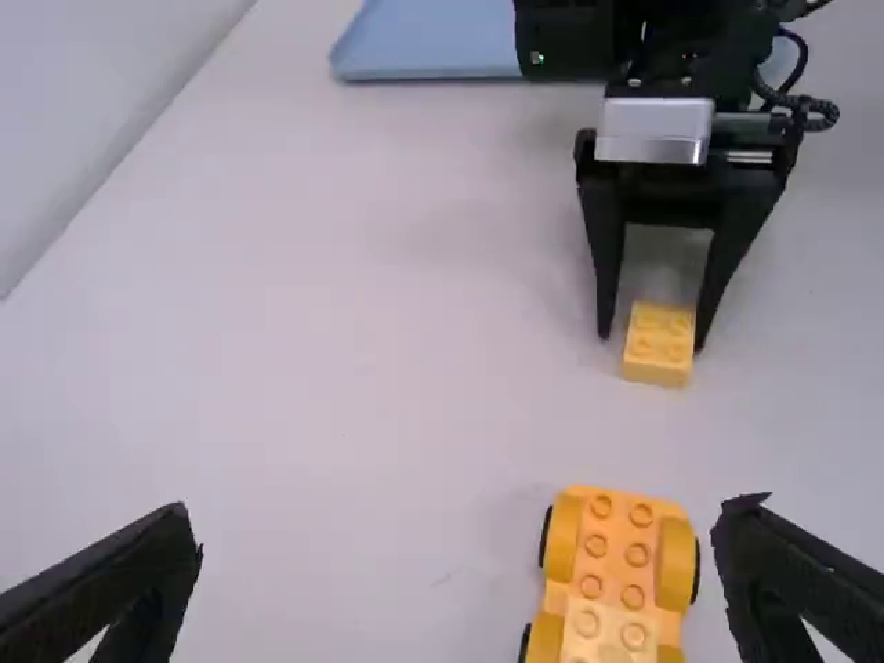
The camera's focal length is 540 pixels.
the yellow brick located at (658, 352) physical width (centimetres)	3.1
